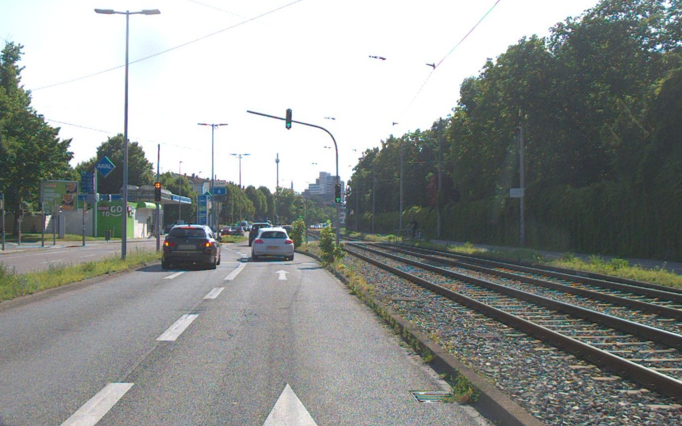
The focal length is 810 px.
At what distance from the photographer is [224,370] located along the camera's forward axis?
29.0ft

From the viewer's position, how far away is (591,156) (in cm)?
4322

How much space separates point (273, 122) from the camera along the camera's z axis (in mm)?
36578

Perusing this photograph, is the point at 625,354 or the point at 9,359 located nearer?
the point at 9,359

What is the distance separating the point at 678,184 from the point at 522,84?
18.1 meters

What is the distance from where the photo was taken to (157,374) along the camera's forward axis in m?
8.63

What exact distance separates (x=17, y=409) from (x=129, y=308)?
333 inches

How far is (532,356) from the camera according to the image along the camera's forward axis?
9.95 m

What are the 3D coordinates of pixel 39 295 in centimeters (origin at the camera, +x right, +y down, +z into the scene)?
(-629, 164, 1650)

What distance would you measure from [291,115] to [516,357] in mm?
27755

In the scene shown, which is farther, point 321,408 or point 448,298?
point 448,298

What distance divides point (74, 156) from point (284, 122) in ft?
154

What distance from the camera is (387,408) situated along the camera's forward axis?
23.6 ft

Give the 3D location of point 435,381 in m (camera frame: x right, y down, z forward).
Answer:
(0.99, 1.70, 8.57)

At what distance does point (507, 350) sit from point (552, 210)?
3400cm

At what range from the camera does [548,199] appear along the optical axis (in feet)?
144

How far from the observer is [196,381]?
26.9 feet

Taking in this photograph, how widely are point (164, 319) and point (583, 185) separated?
3621 centimetres

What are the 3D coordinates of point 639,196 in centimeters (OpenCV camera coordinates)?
(1186, -61, 3276)

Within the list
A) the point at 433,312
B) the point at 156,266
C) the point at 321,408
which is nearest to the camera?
the point at 321,408

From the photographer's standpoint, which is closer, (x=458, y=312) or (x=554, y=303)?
(x=458, y=312)

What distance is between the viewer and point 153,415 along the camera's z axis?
675 cm

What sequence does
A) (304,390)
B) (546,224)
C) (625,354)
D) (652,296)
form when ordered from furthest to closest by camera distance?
(546,224), (652,296), (625,354), (304,390)
